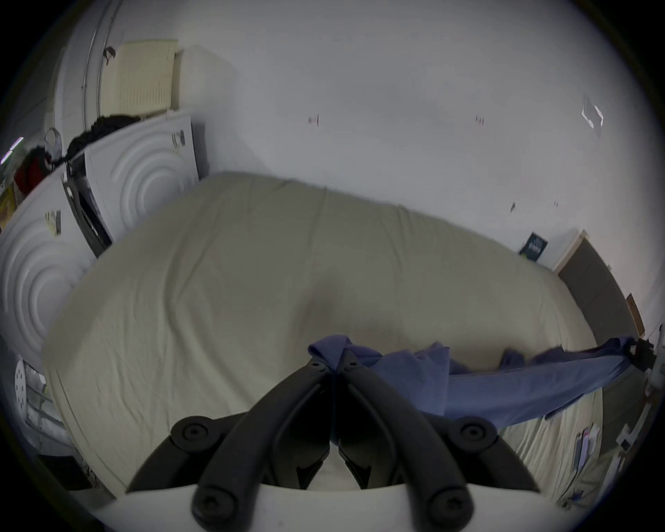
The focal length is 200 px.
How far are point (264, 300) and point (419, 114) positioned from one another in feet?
2.603

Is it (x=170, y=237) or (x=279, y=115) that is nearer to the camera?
(x=170, y=237)

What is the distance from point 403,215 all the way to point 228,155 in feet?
2.976

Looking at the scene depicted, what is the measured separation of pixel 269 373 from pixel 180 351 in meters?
0.164

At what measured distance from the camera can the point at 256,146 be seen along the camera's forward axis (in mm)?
774

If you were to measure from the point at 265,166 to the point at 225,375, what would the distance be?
35.28 inches

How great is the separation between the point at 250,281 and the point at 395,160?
0.694 m

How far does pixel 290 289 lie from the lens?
0.381 meters

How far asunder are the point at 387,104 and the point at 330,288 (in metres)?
0.690

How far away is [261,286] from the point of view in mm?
374

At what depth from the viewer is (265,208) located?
57.3 cm

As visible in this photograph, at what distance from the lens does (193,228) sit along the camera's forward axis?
18.19 inches

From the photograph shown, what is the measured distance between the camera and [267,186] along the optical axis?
0.682 meters

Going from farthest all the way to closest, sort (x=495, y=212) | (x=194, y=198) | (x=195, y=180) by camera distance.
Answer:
(x=195, y=180), (x=495, y=212), (x=194, y=198)

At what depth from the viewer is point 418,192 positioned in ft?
2.474

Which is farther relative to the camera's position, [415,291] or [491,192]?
[491,192]

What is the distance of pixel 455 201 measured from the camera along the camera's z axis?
729 mm

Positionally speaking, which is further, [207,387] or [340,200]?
[340,200]

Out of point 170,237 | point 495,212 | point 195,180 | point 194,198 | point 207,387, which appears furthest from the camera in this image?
point 195,180

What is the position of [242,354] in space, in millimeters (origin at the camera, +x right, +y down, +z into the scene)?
(-144, 141, 276)

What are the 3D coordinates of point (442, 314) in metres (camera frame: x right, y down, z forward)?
(0.243, 0.106, 0.387)

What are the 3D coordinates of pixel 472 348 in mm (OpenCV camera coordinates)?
(301, 177, 331)

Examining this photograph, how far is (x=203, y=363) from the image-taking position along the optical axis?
0.817ft
